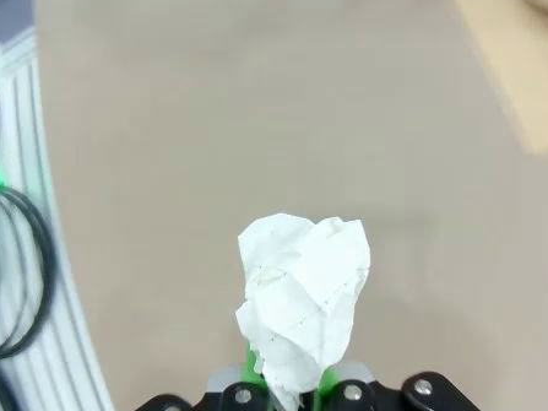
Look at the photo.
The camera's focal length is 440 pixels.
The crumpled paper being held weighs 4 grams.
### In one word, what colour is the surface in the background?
Beige

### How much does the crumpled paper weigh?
4 grams

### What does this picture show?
A gripper with green fingertips is holding a crumpled piece of white paper above a plain beige surface.

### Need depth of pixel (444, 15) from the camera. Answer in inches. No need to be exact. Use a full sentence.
The distance from the camera to pixel (444, 15) is 11 inches.

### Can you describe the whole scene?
At the bottom, a black gripper with green tips holds a crumpled white piece of paper in front of a plain beige surface. On the left is a white ridged or slatted object with a looped black cable in front of it. A pale tan area shows in the top right corner.

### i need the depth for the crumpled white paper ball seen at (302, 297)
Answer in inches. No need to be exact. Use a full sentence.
In this image, the depth of the crumpled white paper ball seen at (302, 297) is roughly 4 inches.

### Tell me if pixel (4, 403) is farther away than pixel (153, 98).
yes

